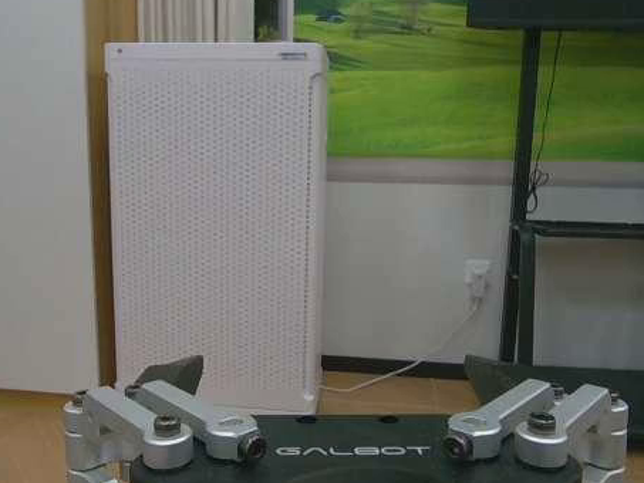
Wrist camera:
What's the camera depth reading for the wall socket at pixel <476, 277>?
191 centimetres.
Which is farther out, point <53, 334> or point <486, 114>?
Point <486, 114>.
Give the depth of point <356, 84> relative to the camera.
187 centimetres.
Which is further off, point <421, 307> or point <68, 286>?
Point <421, 307>.
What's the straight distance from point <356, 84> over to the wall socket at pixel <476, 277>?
77 centimetres.
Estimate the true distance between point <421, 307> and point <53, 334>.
119 centimetres.
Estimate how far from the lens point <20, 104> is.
148 centimetres.
